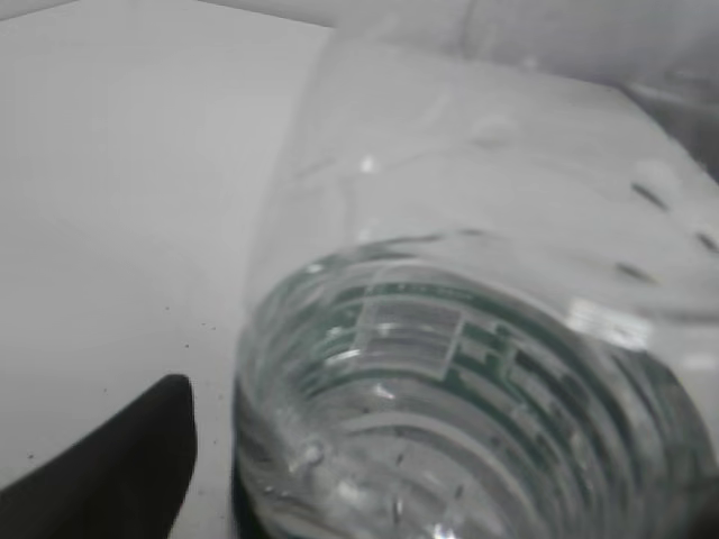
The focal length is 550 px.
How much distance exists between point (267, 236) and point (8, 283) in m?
0.103

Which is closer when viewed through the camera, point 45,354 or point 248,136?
point 45,354

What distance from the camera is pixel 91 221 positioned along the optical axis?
9.57 inches

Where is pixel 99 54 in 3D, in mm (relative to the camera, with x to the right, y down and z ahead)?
(-199, -150, 426)

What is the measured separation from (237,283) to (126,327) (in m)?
0.047

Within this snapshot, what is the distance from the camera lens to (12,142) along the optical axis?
289 millimetres

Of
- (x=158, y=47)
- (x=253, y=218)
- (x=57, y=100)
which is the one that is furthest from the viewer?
(x=158, y=47)

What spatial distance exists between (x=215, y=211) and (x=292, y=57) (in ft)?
0.946

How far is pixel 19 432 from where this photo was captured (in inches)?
6.01

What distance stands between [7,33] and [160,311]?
0.351 metres

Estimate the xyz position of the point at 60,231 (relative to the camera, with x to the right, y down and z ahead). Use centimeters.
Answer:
(-12.5, -0.8, 23.3)

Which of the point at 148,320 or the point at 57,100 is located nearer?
the point at 148,320

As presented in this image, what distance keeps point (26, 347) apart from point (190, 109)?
0.231 metres

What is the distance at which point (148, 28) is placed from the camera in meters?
0.505

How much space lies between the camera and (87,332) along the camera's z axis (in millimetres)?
189

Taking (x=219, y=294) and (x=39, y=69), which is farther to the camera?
(x=39, y=69)

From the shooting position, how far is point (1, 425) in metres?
0.154

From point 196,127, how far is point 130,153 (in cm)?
5.6

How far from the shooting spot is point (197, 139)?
335 mm

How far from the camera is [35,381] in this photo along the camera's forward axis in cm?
16.8

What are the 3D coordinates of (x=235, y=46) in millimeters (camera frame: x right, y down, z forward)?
(-114, -188, 510)

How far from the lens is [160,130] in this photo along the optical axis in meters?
0.336

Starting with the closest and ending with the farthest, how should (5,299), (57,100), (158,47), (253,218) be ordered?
1. (5,299)
2. (253,218)
3. (57,100)
4. (158,47)
